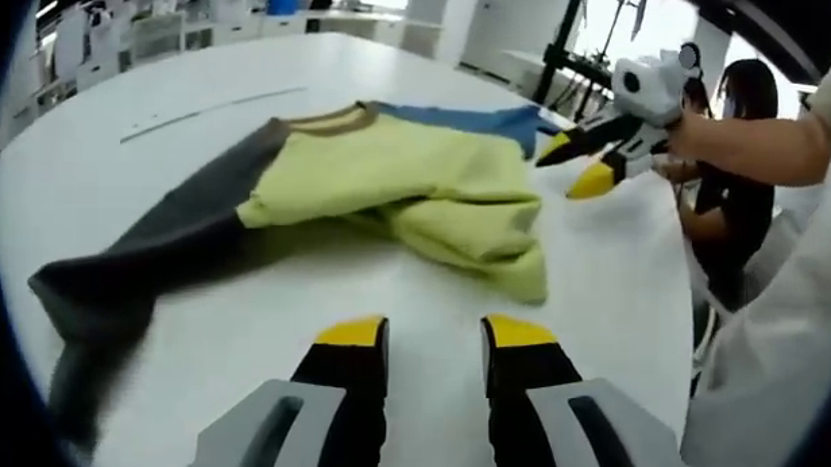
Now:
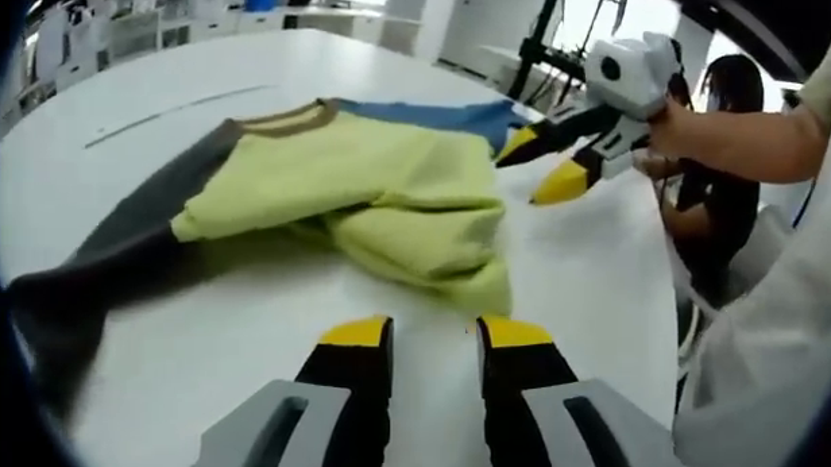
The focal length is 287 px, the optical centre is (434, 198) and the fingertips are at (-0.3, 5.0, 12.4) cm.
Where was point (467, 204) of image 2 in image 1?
[509, 198]
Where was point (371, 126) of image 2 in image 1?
[412, 128]
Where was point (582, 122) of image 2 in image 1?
[609, 129]
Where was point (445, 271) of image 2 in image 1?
[494, 255]
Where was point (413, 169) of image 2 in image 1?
[461, 167]
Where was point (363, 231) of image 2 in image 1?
[421, 220]
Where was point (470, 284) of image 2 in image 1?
[512, 268]
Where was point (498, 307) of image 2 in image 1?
[535, 290]
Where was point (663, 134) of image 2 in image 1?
[678, 139]
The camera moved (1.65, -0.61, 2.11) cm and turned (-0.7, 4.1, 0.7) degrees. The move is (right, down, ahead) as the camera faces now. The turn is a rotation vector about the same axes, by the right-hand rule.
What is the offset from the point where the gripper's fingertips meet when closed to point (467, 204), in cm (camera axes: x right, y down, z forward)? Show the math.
Match in image 1: (509, 198)
Lens distortion: too large to triangulate
Estimated depth ≈ 15.3 cm
Right of the camera = (x - centre x) · depth / focal length = (467 - 434) · 15.3 / 287 = 1.8 cm
Down from the camera = (y - centre y) · depth / focal length = (204 - 198) · 15.3 / 287 = 0.3 cm
From the fingertips = (right, down, depth) - fingertips = (1.8, 0.3, 15.3) - (-0.3, 5.0, 12.4) = (2.1, -4.7, 2.9) cm
Is that point where the fingertips would close? no
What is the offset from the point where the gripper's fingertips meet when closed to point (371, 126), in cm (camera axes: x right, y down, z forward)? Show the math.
Match in image 1: (412, 128)
Lens distortion: too large to triangulate
Estimated depth ≈ 28.7 cm
Right of the camera ≈ -6.5 cm
Down from the camera ≈ -7.5 cm
From the fingertips = (right, down, depth) - fingertips = (-6.5, -7.5, 28.7) - (-0.3, 5.0, 12.4) = (-6.2, -12.5, 16.3) cm
Is that point where the fingertips would close? no
